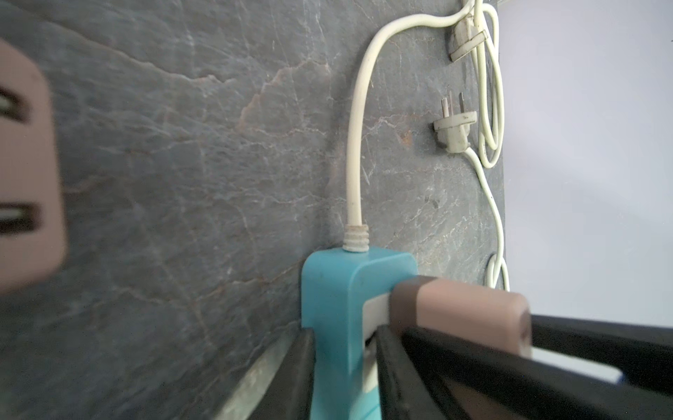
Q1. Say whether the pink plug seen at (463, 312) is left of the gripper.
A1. No

